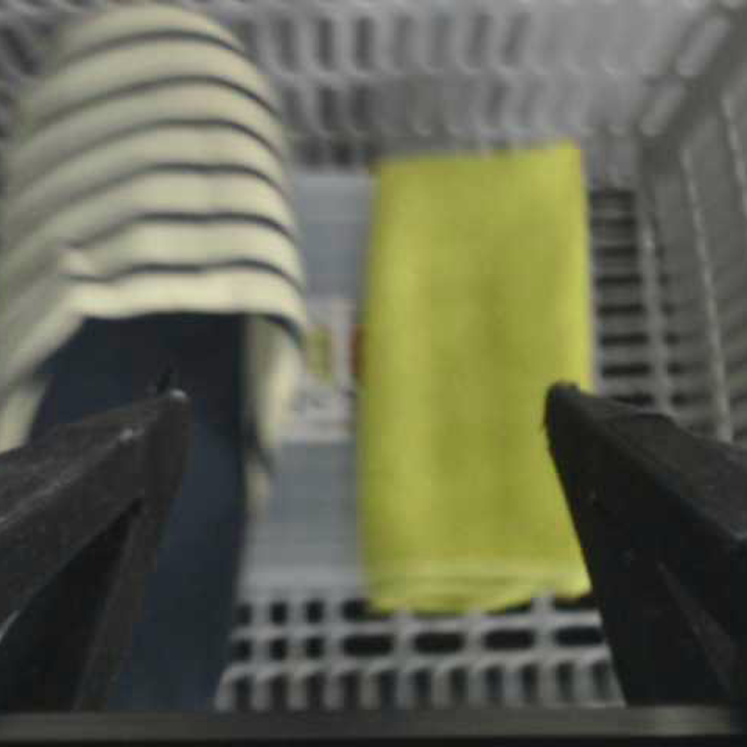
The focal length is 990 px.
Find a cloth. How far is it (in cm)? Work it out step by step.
Pixel: (476, 357)
Endpoints: (475, 153), (475, 612)
Span in the image = 612 - 153 = 459 px
True span ~ 15.3 cm
Distance = focal length * true span / span in the image = 990 * 15.3 / 459 = 33.0 cm
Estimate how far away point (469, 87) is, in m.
0.415
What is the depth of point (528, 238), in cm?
33.0
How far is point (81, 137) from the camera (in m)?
0.322
